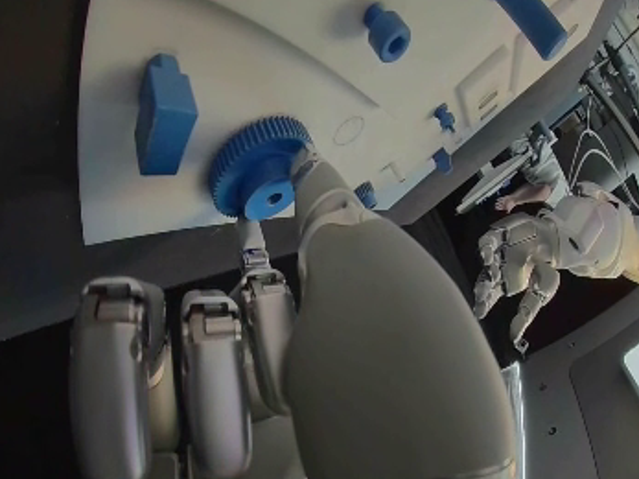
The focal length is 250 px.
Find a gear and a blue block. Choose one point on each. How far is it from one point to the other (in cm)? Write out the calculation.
Gear: pixel (258, 170), depth ≈ 11.8 cm
Blue block: pixel (164, 115), depth ≈ 5.6 cm
Gap in the image plane ≈ 1.4 cm
Depth gap = 11.8 - 5.6 = 6.2 cm
Straight-line distance = sqrt(gap in the image plane^2 + depth gap^2) = sqrt(1.4^2 + 6.2^2) = 6.4 cm
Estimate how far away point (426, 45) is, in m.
0.100
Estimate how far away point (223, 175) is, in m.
0.113
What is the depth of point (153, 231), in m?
0.141
